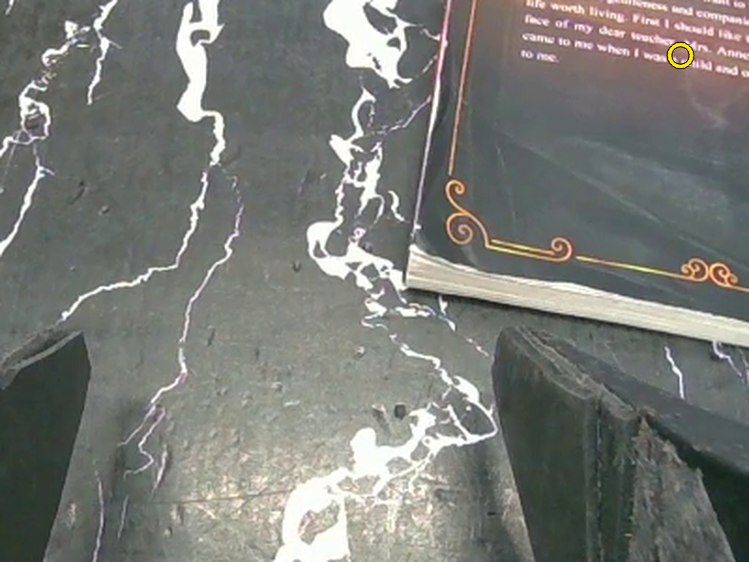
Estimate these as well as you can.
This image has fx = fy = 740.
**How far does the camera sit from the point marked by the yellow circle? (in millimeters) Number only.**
206

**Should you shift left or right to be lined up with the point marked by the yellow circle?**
right

